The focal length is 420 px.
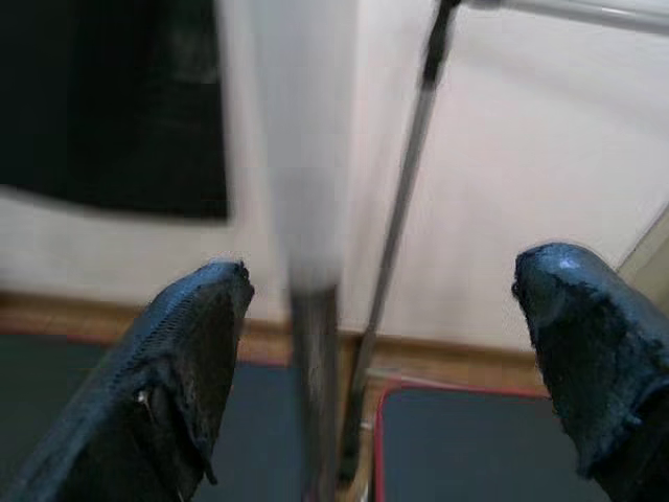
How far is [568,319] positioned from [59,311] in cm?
109.7

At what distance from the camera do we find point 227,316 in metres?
0.090

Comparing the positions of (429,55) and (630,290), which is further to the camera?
(429,55)

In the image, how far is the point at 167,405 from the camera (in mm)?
64

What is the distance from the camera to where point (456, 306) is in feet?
2.811

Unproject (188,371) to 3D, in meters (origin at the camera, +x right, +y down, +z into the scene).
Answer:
(-0.024, 0.020, 0.070)

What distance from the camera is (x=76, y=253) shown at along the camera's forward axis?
2.705 ft

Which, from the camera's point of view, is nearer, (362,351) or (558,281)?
(558,281)

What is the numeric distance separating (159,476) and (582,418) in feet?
0.235

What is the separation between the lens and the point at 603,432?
69 millimetres

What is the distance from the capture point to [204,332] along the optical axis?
77mm

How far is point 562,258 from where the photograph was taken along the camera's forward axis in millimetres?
83

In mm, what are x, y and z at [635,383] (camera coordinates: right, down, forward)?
(45, 20, 64)

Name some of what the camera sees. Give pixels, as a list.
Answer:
- blurred pole [314,346]

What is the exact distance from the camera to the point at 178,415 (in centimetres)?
6.6

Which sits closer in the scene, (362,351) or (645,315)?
(645,315)

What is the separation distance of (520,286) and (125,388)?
81mm
